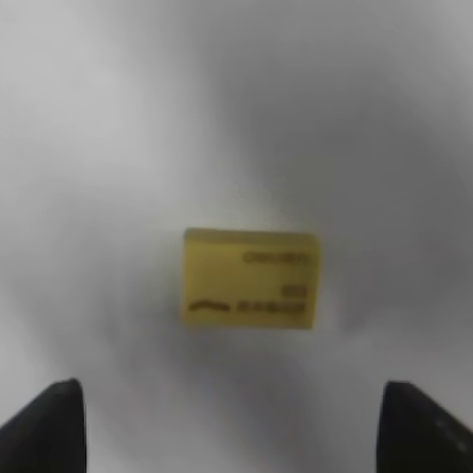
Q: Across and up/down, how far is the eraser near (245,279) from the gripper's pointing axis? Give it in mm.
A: It's 4mm to the right and 24mm up.
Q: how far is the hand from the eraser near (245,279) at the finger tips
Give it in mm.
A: About 37mm straight-line.
